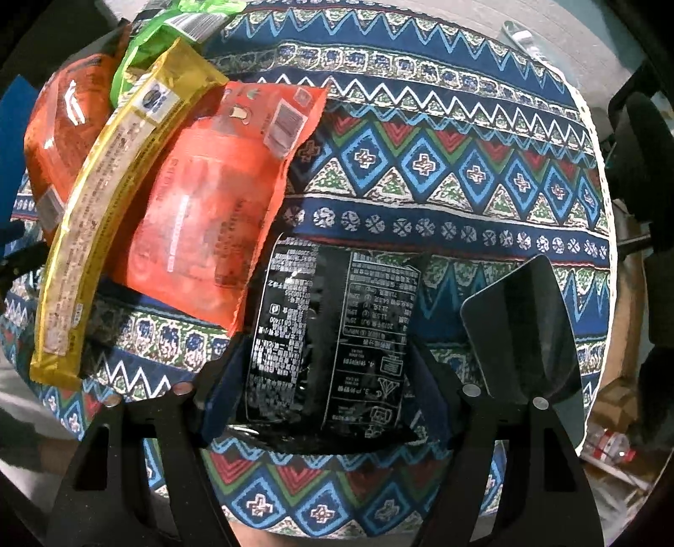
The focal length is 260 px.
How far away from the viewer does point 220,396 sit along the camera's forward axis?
2.93 inches

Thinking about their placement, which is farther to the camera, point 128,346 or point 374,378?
point 128,346

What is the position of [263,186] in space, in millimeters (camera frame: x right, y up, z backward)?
(-29, 40, -113)

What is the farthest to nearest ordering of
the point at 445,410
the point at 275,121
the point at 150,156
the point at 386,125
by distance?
the point at 386,125 → the point at 275,121 → the point at 150,156 → the point at 445,410

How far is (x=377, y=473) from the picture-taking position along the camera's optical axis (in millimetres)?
106

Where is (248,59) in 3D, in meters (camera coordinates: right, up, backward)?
(-0.059, 0.162, -0.140)

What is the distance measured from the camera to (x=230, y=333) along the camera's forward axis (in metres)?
0.120

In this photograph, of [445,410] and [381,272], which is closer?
[445,410]

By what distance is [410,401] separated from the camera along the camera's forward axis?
11.5cm

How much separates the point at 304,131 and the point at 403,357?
120mm

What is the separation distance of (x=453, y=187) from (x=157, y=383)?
0.205 metres

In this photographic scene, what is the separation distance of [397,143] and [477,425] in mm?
147

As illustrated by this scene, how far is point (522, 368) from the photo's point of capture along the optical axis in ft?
0.360

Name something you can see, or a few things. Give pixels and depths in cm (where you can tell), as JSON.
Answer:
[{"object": "yellow packet", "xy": [105, 219]}, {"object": "orange-red pouch", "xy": [214, 201], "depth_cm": 10.4}, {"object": "black snack packet", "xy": [332, 336], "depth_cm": 9.9}, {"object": "patterned tablecloth", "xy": [442, 168], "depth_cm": 13.6}, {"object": "orange bag", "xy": [62, 130]}]

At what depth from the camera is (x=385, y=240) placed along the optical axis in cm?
13.4

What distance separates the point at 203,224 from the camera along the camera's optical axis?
104 mm

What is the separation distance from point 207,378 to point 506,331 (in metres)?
0.144

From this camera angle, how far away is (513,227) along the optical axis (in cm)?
12.8
